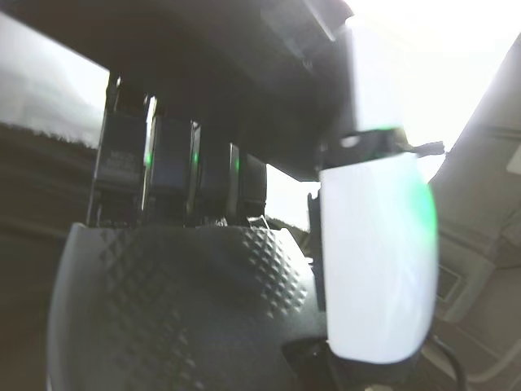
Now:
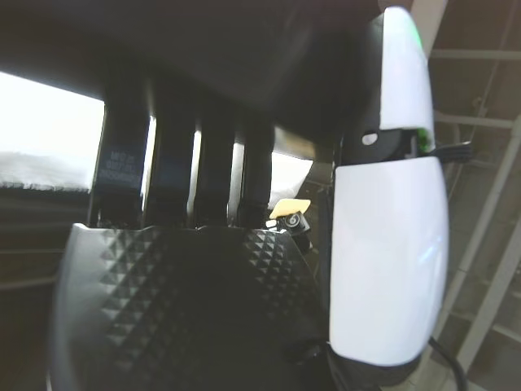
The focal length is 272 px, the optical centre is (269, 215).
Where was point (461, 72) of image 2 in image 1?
out of view
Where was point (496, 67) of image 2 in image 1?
out of view
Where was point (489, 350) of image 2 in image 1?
out of view
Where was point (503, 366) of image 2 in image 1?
out of view
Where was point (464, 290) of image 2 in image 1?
out of view
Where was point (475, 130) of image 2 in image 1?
out of view
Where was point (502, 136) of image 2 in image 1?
out of view
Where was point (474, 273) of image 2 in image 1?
out of view
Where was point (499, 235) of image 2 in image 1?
out of view
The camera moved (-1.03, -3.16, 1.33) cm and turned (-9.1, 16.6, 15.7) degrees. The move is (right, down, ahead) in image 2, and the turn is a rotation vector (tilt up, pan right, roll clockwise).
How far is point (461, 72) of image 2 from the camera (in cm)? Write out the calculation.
Same point in image 1: out of view, so can't triangulate
Depth ≈ 189.0 cm
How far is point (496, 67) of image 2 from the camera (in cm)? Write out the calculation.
Same point in image 1: out of view, so can't triangulate
Depth ≈ 178.7 cm
